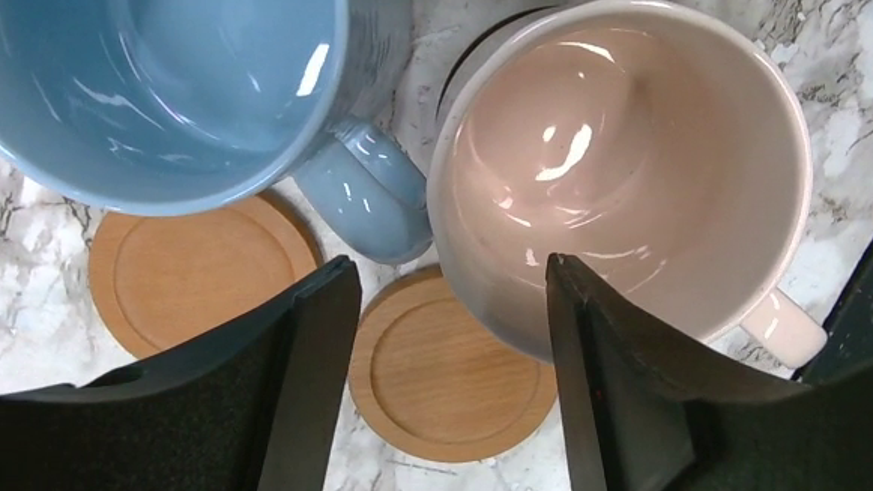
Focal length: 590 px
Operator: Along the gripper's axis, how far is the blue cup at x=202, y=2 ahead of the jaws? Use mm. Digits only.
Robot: 93
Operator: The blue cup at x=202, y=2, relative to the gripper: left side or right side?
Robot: left
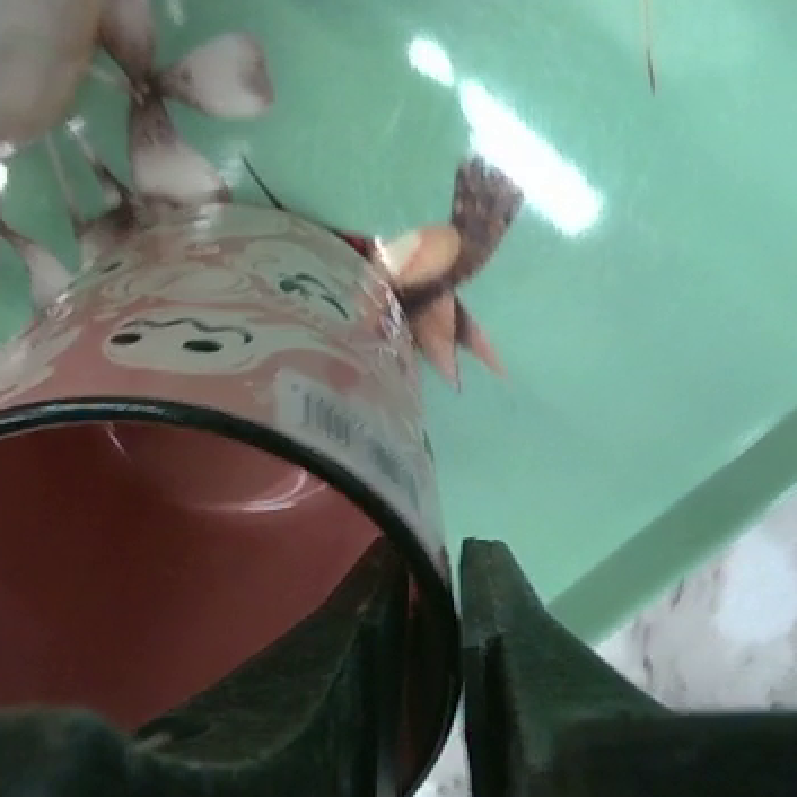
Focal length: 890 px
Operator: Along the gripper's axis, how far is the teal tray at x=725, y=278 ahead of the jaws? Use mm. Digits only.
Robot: 98
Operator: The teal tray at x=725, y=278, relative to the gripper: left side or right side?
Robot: right
